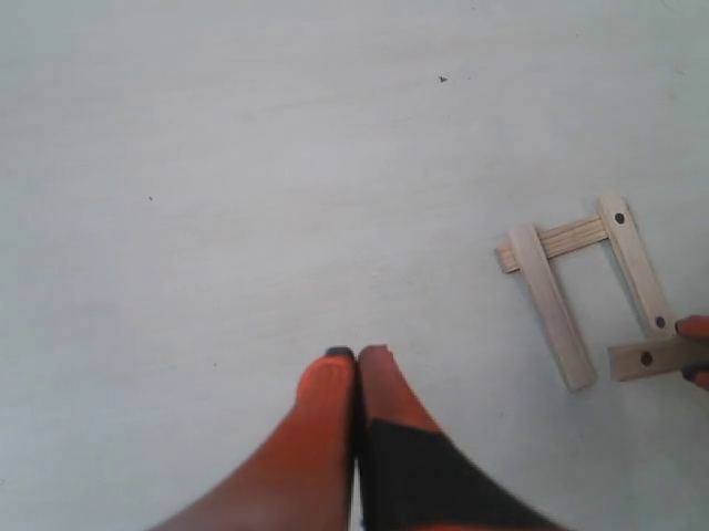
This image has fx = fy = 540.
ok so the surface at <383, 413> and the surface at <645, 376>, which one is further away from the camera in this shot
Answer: The surface at <645, 376>.
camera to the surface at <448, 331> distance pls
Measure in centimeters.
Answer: 34.9 cm.
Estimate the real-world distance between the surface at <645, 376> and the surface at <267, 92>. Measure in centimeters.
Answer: 31.8 cm.
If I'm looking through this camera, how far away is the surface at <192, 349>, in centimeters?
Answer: 31.5 cm.
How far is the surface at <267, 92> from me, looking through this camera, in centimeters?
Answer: 37.2 cm.
